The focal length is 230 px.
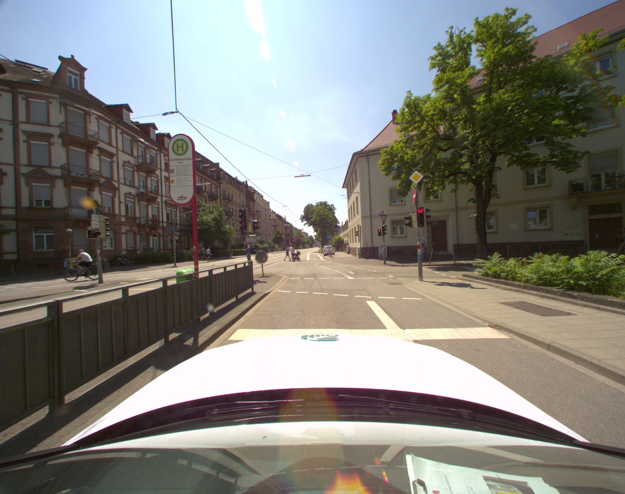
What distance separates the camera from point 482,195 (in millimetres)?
15623

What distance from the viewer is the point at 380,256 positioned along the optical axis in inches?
879

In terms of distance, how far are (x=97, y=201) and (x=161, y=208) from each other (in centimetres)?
920

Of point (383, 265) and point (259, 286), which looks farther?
point (383, 265)

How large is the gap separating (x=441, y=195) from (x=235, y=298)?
19911 millimetres

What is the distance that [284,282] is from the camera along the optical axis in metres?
10.2

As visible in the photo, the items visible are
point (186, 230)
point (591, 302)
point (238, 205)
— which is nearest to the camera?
point (591, 302)

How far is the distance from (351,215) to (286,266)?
16.1 m

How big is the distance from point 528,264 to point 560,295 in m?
1.32

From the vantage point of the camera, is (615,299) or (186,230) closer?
(615,299)

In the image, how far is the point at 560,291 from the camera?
5668 millimetres

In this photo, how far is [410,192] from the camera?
846 inches

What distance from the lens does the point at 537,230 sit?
16.8m

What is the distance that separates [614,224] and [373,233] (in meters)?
15.5

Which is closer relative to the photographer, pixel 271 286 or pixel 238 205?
pixel 271 286

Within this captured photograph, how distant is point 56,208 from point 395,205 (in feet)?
99.8

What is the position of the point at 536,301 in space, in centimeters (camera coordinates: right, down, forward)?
(531, 133, 564)

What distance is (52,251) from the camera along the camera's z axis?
20666 mm

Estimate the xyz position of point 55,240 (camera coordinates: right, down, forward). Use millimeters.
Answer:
(-23029, -466, 20574)

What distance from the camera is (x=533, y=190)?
16930 millimetres

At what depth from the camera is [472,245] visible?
19.2 meters

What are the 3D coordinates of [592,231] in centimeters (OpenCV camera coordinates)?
(1803, -89, 1529)

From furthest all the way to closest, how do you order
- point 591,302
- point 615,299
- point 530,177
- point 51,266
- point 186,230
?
point 186,230, point 51,266, point 530,177, point 591,302, point 615,299
